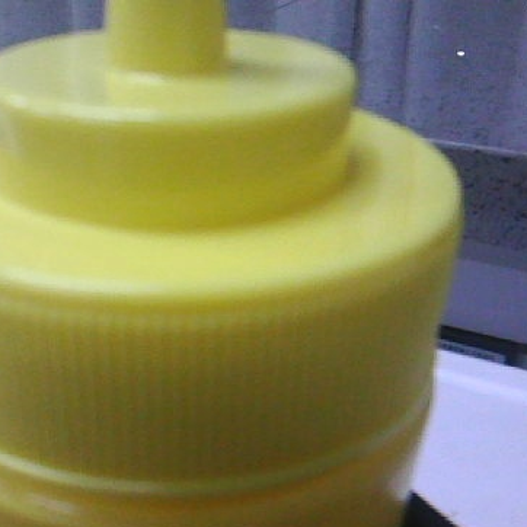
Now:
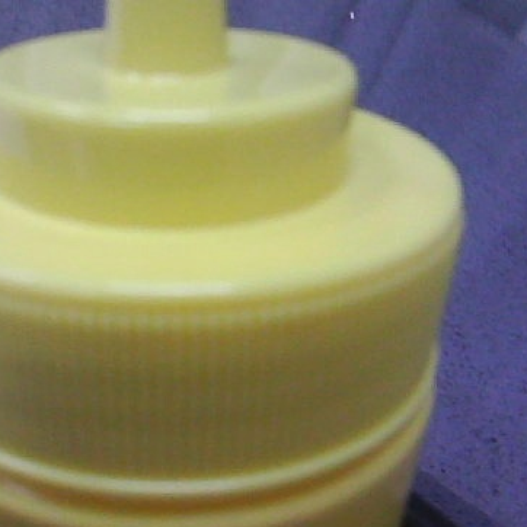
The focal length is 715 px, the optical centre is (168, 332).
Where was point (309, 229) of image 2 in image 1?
moved
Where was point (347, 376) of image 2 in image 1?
moved
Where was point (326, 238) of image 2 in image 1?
moved
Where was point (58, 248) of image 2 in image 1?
moved
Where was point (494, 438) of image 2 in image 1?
out of view
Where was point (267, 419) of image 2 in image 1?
moved
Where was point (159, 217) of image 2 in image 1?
moved
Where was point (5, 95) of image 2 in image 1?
moved
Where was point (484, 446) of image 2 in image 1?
out of view
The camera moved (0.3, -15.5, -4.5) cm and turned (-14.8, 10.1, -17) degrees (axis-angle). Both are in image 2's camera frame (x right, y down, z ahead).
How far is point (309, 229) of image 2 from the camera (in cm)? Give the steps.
Match in image 1: it moved, so can't triangulate
Depth by eye: about 6.3 cm
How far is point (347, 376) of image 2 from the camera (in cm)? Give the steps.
Match in image 1: it moved, so can't triangulate
Depth by eye: about 6.2 cm
